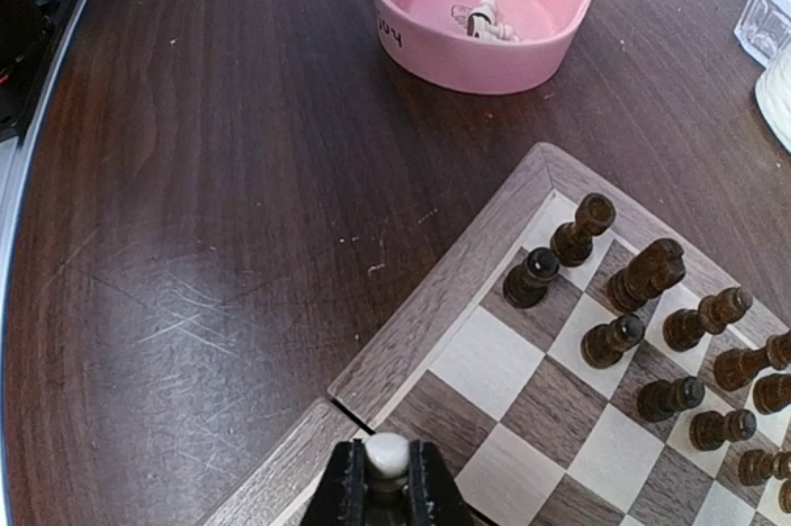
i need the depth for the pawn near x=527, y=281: Depth: 14.1 cm.
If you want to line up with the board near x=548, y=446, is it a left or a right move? That's right.
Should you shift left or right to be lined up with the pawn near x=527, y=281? Right, that's it.
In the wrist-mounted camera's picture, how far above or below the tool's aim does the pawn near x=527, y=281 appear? That's 1.3 cm up, gripper frame.
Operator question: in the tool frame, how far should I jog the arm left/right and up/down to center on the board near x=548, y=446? Go 5.6 cm right and 3.3 cm down.
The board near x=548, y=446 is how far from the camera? 13.0 cm.
